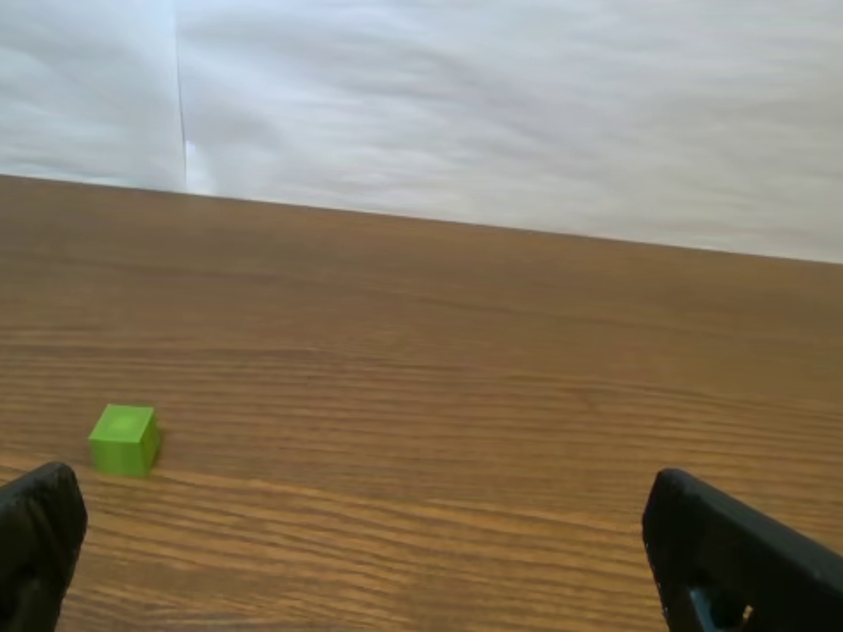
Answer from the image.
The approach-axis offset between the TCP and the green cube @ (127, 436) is 16.1 cm.
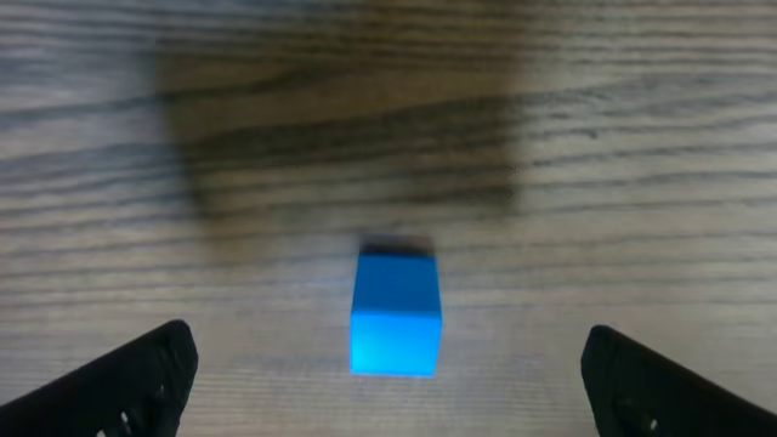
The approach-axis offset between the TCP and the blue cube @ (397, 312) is 1.2 cm.
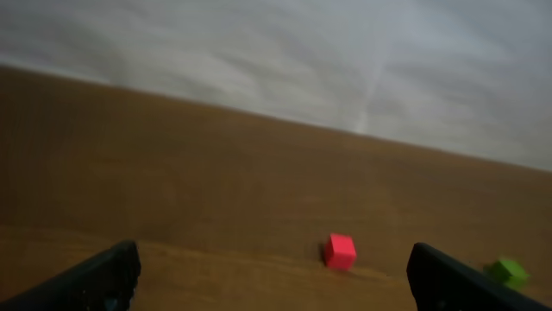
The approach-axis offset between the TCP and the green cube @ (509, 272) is 18.8 cm.
